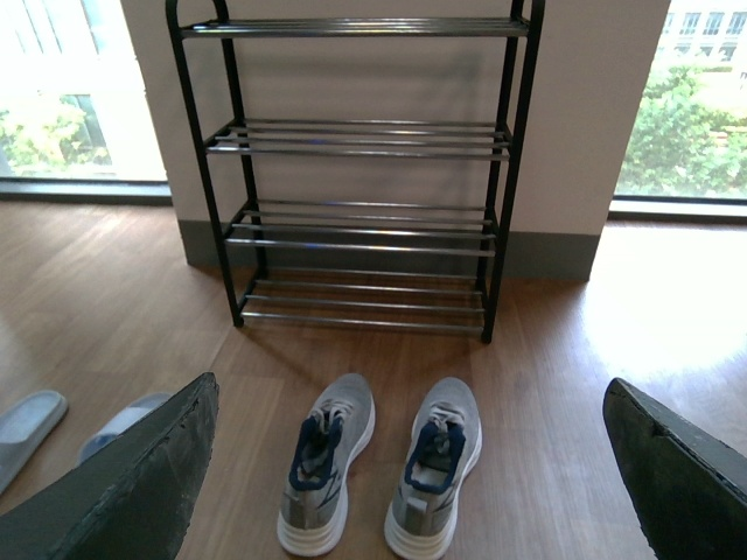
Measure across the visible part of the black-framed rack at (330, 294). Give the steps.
Physical size ≈ 52.5 cm
Edge pixels: (200, 171), (517, 171)
Size in pixels = 517 - 200 = 317 px
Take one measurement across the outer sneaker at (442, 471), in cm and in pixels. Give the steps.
Physical size ≈ 7.3 cm
Edge pixels: (407, 461), (463, 478)
Size in pixels = √((463 - 407)² + (478 - 461)²) = 59 px
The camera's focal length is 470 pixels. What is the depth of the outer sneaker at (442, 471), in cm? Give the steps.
Depth = focal length × physical size / size in pixels = 470 × 7.3 / 59 = 58.2 cm
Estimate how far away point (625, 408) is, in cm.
9.1
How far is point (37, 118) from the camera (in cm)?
163.2
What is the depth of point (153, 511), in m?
0.07
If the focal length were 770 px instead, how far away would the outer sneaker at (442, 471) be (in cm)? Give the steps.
Depth = focal length × physical size / size in pixels = 770 × 7.3 / 59 = 95.3 cm
